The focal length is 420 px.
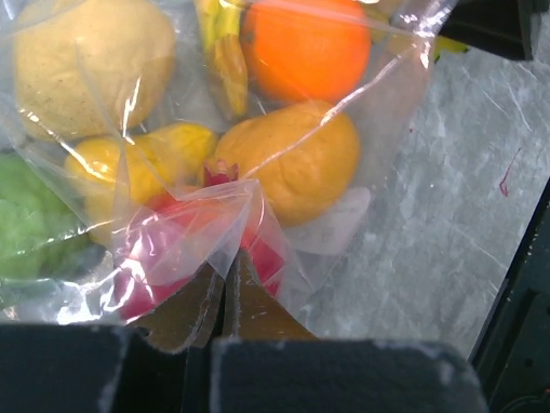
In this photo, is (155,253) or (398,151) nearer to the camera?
(155,253)

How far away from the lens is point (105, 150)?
0.204 m

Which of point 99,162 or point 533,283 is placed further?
point 533,283

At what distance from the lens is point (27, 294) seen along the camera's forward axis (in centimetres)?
21.0

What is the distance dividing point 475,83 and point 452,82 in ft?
0.067

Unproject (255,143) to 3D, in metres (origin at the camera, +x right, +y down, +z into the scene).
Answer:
(-0.010, -0.033, 0.219)

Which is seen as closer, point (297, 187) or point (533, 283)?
point (297, 187)

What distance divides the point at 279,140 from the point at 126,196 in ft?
0.268

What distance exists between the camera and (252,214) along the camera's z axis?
0.583 feet

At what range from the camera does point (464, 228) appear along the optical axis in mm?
308

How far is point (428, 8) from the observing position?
222mm

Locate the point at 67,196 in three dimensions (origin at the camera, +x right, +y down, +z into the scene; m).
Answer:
(-0.103, -0.005, 0.203)

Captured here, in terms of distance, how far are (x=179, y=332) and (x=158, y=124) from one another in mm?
173

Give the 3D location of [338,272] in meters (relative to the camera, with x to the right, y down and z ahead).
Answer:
(0.042, 0.044, 0.281)

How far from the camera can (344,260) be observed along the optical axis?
0.283 m

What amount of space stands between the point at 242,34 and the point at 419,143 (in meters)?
0.153

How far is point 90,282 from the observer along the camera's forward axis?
0.751 feet

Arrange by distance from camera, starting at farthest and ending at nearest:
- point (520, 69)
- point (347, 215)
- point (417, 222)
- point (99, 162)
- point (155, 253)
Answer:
point (520, 69), point (417, 222), point (347, 215), point (99, 162), point (155, 253)

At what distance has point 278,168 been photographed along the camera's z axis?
218mm

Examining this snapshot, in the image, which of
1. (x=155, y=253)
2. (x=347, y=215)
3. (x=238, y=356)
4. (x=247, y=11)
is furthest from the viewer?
(x=347, y=215)

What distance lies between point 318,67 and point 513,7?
0.093 metres

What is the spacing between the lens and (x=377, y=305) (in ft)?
0.934

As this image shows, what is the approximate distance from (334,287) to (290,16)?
16.6 centimetres
